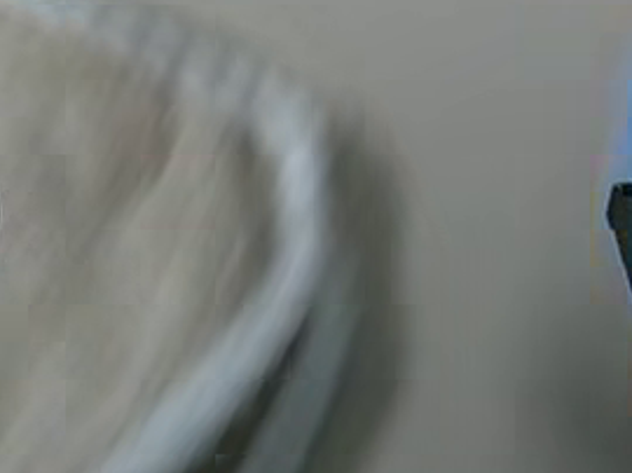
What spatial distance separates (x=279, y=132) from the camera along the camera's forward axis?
0.552 feet

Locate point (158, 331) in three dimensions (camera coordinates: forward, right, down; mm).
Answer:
(153, -26, 15)

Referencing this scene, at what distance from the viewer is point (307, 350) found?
152mm

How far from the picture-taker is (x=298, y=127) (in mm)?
169

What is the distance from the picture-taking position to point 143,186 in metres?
0.164

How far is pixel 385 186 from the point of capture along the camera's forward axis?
6.41 inches

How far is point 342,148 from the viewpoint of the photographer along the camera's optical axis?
16.7 cm

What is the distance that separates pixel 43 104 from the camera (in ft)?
0.569

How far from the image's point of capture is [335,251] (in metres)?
0.159

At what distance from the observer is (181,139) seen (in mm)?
167
